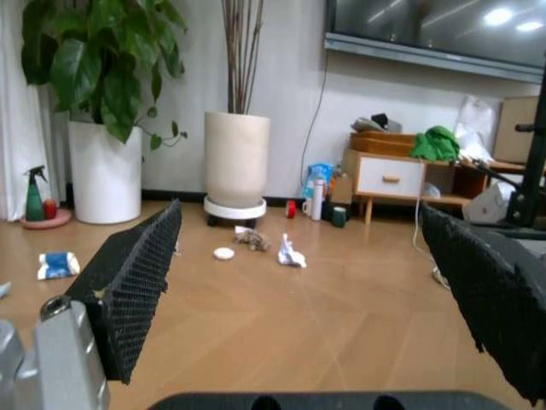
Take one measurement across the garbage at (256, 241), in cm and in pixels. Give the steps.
True span ≈ 20.0 cm
Edges: (235, 231), (268, 248)
Span in pixels = √((268 − 235)² + (248 − 231)²) = 37 px
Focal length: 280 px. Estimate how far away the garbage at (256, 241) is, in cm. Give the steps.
Depth = focal length × true span / span in pixels = 280 × 20.0 / 37 = 151.4 cm
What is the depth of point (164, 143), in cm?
188.8
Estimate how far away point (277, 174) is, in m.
2.074
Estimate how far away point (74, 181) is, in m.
1.464
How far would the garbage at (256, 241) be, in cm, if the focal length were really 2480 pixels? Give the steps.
Depth = focal length × true span / span in pixels = 2480 × 20.0 / 37 = 1340.5 cm
